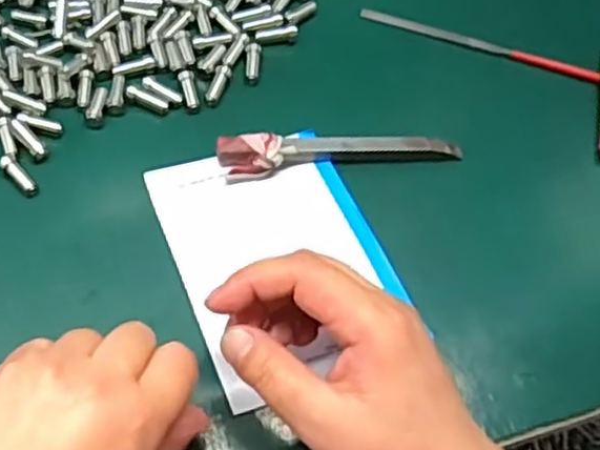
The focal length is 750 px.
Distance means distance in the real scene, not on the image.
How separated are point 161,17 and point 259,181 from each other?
0.14 meters

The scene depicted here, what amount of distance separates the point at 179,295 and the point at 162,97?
130mm

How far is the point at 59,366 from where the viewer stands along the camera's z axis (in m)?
0.28

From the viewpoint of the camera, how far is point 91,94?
0.44 meters

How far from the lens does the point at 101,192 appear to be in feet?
1.35

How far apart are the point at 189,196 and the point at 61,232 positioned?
7.4 cm

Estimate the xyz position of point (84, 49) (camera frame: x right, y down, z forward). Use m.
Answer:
(-0.136, -0.110, 0.453)

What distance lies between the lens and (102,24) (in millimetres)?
466

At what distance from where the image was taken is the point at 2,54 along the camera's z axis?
446 millimetres

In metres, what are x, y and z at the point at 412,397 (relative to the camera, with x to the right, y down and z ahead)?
(0.040, 0.064, 0.313)

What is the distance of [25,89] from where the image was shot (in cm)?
43.4

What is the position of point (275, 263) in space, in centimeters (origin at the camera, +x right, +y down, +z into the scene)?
(-1.2, 1.5, 32.4)

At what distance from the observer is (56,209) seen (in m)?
0.41

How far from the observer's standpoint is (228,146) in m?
0.42

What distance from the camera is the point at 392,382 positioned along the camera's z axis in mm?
311
